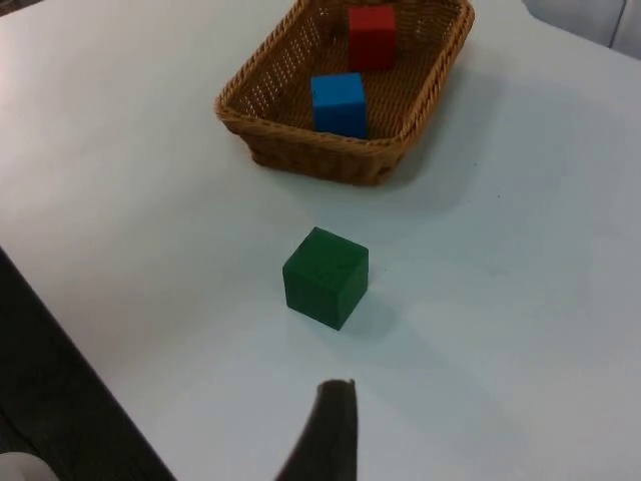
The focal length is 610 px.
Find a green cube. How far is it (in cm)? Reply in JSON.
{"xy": [326, 278], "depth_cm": 44.9}
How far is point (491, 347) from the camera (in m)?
0.460
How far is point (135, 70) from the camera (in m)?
0.732
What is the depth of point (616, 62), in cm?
70.4
